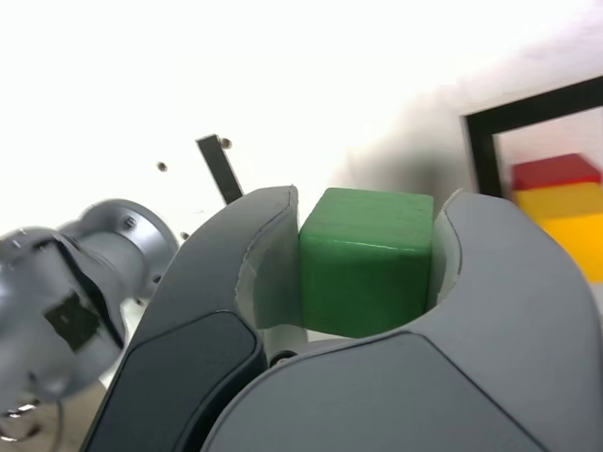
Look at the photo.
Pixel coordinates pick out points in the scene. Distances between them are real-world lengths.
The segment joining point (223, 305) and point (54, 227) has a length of 37.8 cm.
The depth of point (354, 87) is 25.4 cm.
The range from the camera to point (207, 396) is 6.1 cm.
